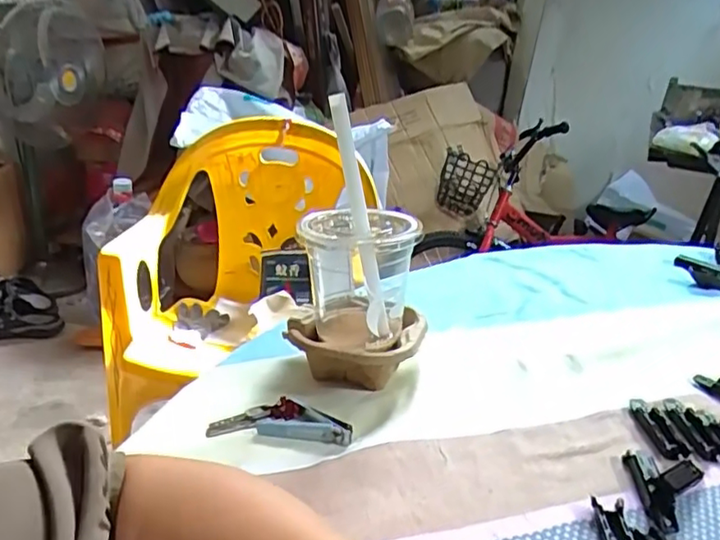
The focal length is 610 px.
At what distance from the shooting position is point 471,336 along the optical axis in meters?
0.565

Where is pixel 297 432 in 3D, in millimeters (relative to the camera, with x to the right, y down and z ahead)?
(-43, 111, 417)

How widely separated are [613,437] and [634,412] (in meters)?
0.038

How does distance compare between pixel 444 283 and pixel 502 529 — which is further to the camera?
pixel 444 283

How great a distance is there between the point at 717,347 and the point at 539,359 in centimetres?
19.4

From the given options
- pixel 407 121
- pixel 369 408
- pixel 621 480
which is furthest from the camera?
pixel 407 121

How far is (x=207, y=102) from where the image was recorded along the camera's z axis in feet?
8.396

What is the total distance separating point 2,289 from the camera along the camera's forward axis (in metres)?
2.272

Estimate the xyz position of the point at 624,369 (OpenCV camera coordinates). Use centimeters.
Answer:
(22.8, 8.6, 52.5)

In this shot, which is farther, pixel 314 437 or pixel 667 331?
pixel 667 331

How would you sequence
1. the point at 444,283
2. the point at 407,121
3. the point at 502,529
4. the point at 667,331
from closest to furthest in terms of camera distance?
the point at 502,529 → the point at 667,331 → the point at 444,283 → the point at 407,121

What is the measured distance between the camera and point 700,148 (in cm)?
175.1

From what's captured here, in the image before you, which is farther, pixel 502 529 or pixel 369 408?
pixel 369 408

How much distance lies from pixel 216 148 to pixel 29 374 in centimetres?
101.4

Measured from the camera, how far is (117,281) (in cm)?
129.2

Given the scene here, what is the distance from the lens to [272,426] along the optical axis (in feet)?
1.387

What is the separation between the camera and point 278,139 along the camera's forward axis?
1622 millimetres

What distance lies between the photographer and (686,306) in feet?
2.149

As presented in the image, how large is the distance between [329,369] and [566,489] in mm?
189

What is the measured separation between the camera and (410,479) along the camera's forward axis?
15.06 inches

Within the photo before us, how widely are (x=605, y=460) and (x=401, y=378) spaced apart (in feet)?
0.523

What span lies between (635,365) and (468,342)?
145 millimetres

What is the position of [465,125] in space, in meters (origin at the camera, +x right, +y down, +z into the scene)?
(0.447, -0.613, 2.589)
